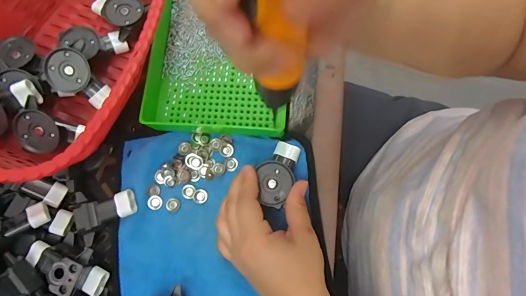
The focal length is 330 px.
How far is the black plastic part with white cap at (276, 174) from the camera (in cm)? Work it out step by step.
Endpoints: (284, 141), (268, 206)
True size ~ 6.5 cm
Apparent size = sqrt((284 - 268)**2 + (206 - 141)**2) = 67 px
Distance from the camera = focal length * true size / apparent size = 330 * 6.5 / 67 = 32.0 cm
